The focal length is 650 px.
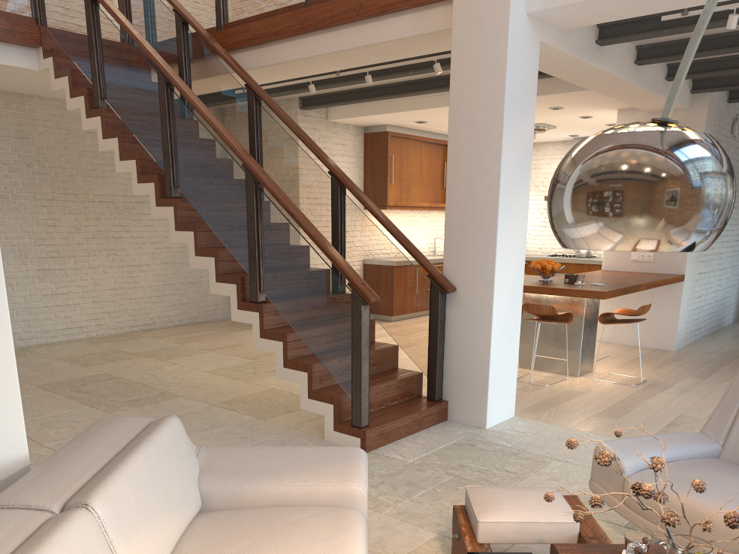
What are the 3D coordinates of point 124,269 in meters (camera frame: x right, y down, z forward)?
(-3.27, -0.08, 8.89)

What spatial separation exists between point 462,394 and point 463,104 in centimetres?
207

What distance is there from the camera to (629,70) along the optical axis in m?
6.28

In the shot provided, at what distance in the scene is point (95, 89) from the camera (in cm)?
608

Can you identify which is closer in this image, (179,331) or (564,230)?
(564,230)

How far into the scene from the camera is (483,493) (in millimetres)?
2667

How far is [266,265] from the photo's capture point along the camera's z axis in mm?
4875

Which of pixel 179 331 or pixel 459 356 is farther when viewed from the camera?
pixel 179 331

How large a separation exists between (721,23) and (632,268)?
3.65 meters

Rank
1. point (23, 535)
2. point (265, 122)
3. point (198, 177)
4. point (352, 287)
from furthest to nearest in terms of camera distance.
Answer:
point (265, 122), point (198, 177), point (352, 287), point (23, 535)

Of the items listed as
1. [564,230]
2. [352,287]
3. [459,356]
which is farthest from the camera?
[459,356]

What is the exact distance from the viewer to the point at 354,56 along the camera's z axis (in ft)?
19.7

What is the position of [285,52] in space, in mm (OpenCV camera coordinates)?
(-739, -1938, 6230)

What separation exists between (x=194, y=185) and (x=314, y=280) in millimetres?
1459

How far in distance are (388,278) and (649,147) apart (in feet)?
13.7

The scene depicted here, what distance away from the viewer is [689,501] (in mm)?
2606

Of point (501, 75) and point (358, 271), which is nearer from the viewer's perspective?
point (501, 75)

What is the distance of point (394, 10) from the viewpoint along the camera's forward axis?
5380mm

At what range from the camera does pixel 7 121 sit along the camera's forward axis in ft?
25.5

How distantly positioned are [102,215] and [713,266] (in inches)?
314

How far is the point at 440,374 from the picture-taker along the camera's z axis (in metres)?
5.03

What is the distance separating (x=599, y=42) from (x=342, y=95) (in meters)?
3.75

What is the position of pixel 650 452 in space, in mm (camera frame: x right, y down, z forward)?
(1340, 828, 3029)
